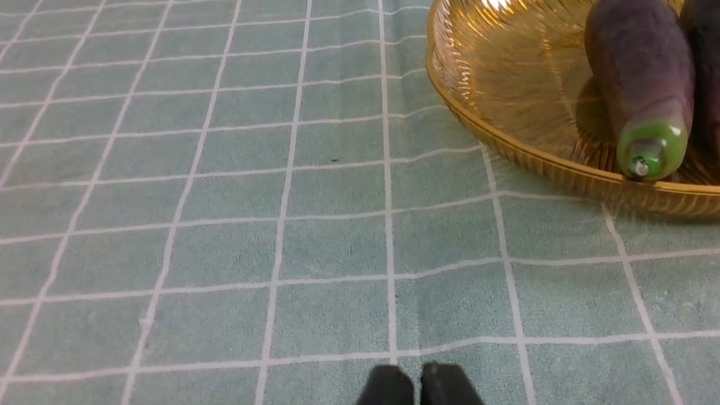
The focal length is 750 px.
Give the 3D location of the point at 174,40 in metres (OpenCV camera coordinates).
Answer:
(-0.114, -0.100, 0.478)

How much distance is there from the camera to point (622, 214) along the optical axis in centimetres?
31.3

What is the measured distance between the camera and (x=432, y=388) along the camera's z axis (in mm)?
104

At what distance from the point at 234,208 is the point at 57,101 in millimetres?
155

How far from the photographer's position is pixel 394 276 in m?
0.299

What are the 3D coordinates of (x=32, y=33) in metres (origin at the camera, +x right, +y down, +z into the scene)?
(-0.210, -0.108, 0.504)

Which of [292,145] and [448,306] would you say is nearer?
[448,306]

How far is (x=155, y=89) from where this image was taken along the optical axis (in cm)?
43.4

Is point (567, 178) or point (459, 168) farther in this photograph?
point (459, 168)

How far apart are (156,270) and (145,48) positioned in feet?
0.673

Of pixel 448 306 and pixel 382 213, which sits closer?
pixel 448 306

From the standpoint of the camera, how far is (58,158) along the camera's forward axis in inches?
15.31

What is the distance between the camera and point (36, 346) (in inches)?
11.46

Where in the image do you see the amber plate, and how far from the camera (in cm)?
(496, 75), 39.8 cm

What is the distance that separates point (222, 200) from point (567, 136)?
0.543ft

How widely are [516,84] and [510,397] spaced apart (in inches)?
7.72

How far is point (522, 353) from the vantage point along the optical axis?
26.3 centimetres

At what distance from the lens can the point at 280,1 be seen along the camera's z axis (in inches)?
20.00
